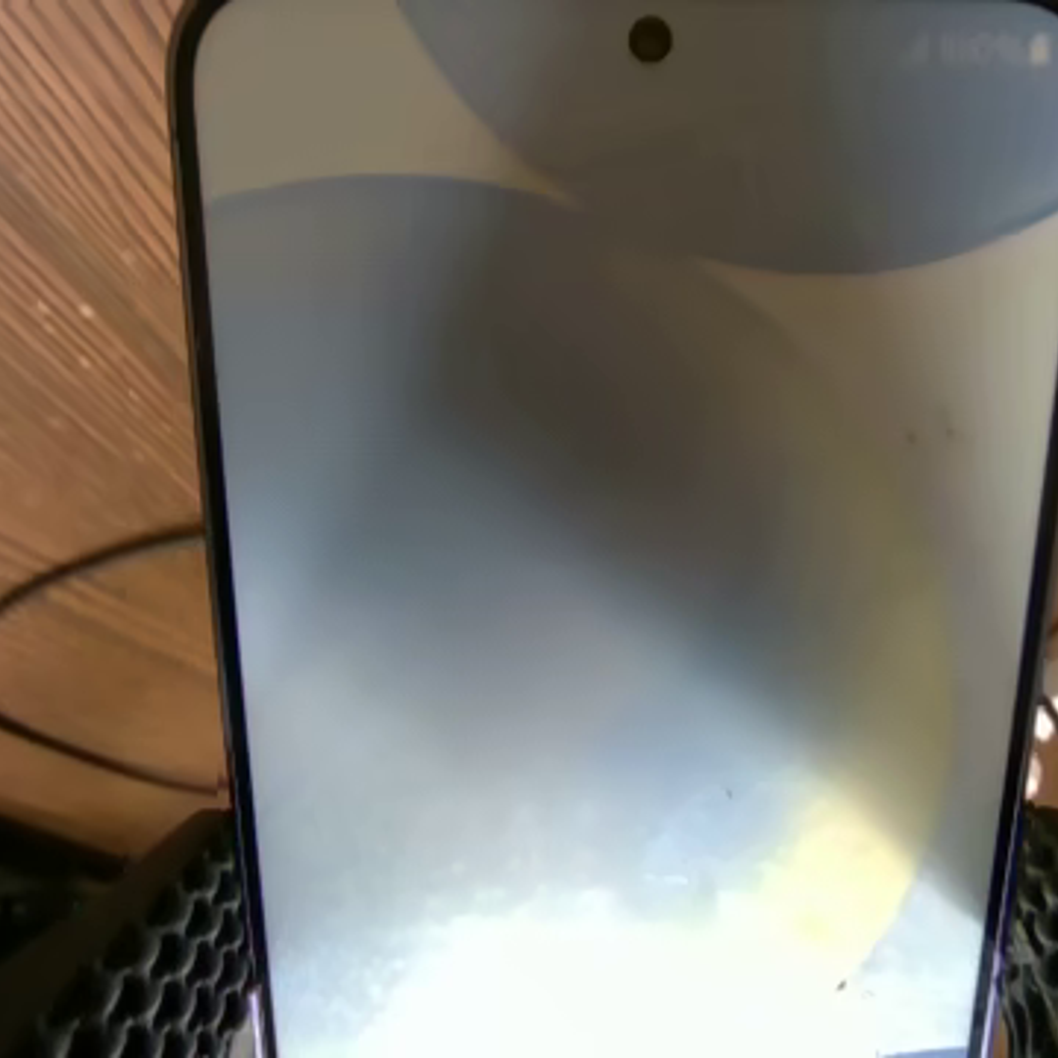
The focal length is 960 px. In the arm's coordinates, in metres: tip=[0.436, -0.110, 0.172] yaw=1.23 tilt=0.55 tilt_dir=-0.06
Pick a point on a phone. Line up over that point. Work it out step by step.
Phone: pixel (636, 260)
Where the gripper would land: (587, 868)
Offset right in the picture ~ 0.008 m
Offset up in the picture ~ 0.054 m
Picture right, in the arm's axes = (cos(yaw), sin(yaw)) = (cos(1.23), sin(1.23)) = (0.334, 0.942)
Picture up, in the arm's axes = (-sin(yaw), cos(yaw)) = (-0.942, 0.334)
Move = offset right * picture right + offset up * picture up = 0.008 * (0.334, 0.942) + 0.054 * (-0.942, 0.334) = (-0.048, 0.026) m
Goal = tip + move = (0.436, -0.110) + (-0.048, 0.026) = (0.388, -0.084) m
Length of the move = sqrt((-0.048)**2 + 0.026**2) = 0.055 m
Lined up before moving (within 0.02 m)? 0.055 >= 0.02, so no
